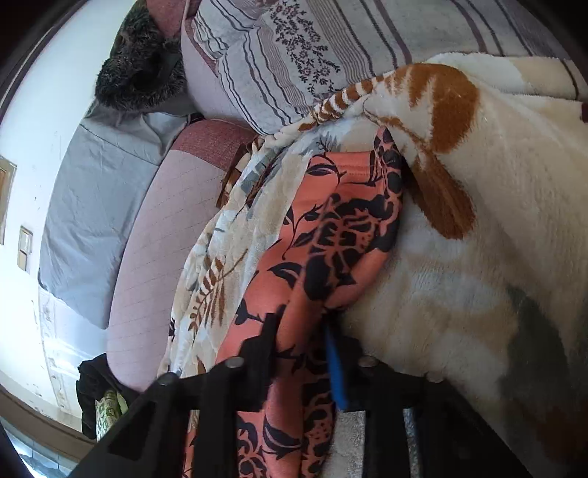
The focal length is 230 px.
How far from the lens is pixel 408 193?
123 millimetres

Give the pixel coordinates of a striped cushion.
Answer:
(294, 55)

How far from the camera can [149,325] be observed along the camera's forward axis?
403 millimetres

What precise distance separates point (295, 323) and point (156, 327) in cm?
44.9

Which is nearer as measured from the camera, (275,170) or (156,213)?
(275,170)

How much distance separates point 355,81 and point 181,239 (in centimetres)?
38.2

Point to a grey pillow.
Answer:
(92, 206)

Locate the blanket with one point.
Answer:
[496,239]

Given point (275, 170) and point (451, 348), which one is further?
point (275, 170)

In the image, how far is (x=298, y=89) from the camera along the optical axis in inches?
8.50

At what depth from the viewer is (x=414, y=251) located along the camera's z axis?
11.0 centimetres

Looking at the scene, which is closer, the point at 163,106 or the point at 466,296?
the point at 466,296

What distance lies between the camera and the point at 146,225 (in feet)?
1.294

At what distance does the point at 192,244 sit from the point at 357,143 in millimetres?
338

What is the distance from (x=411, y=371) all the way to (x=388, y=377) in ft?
0.101

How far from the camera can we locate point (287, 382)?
95 millimetres

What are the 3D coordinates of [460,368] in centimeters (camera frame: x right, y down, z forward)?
(7.0, 4.7, 7.0)

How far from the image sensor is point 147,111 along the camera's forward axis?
414 millimetres

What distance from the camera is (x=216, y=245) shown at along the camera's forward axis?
0.358 m

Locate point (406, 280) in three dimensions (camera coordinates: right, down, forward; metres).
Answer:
(0.057, 0.011, 0.108)
